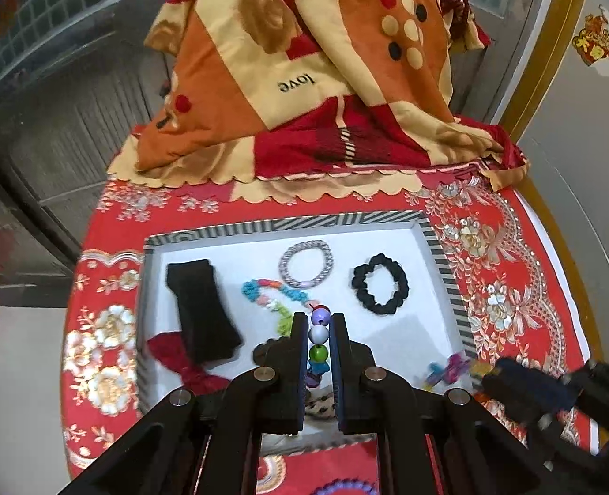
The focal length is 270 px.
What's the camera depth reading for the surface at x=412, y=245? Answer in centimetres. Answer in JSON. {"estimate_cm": 32.2}
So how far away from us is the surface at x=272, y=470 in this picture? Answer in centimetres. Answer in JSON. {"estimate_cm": 19.0}
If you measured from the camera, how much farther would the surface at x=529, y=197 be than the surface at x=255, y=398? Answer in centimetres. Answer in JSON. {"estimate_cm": 32.9}
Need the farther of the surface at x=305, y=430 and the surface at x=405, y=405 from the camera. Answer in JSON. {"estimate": "surface at x=305, y=430"}
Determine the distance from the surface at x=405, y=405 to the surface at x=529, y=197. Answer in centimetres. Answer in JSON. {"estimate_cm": 55.4}
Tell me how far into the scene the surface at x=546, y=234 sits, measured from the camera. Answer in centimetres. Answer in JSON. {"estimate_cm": 34.5}
